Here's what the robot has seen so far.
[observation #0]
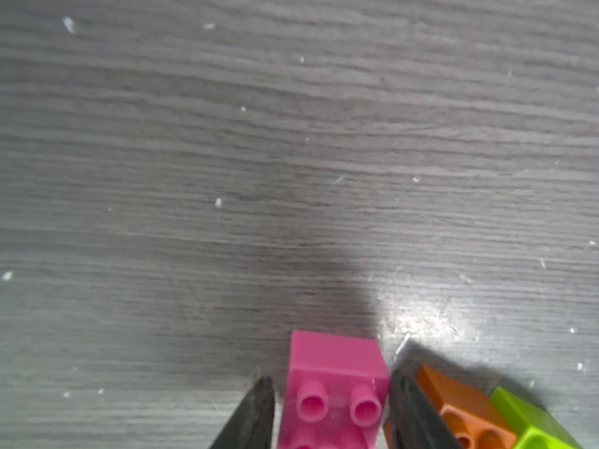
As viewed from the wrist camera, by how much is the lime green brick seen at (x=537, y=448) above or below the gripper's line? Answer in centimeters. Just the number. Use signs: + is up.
-1.9

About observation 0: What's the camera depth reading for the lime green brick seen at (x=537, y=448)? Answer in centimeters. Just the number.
9.9

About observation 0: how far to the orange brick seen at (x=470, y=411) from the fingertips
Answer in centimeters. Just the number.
4.8

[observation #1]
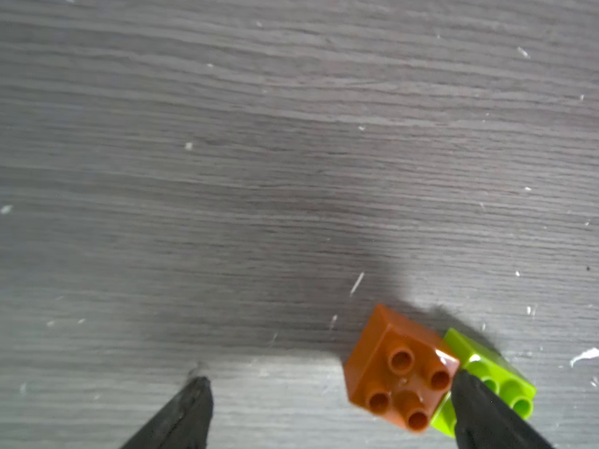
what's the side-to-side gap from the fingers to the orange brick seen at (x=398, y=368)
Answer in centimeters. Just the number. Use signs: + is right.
+2.4

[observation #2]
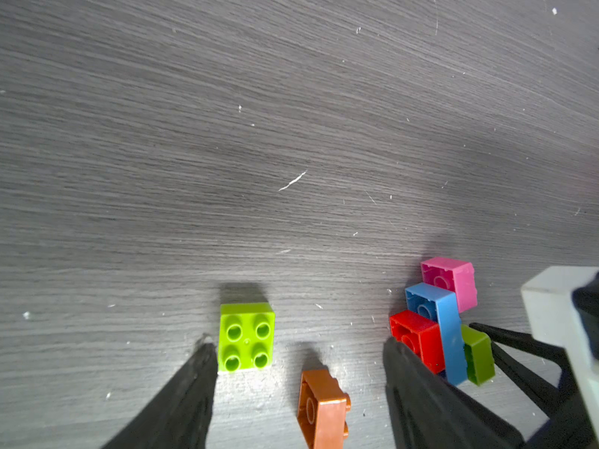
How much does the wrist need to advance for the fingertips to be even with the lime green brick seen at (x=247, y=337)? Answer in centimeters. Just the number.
3.5

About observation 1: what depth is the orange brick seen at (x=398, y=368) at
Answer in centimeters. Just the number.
10.1

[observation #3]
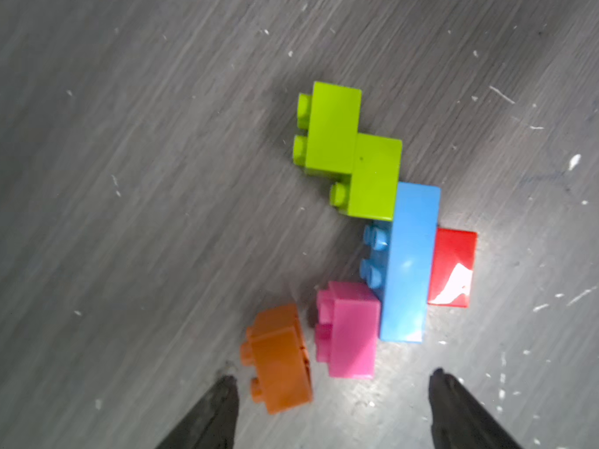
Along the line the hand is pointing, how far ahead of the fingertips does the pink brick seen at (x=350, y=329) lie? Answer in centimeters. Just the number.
2.8

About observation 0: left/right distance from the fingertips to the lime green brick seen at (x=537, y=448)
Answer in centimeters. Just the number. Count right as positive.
+7.1

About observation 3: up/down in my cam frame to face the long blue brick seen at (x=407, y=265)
up

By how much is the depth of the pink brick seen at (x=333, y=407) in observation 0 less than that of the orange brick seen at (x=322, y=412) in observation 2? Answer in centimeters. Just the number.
5.6

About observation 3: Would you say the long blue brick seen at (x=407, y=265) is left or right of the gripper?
right

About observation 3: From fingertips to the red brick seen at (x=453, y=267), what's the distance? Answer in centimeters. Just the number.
7.2

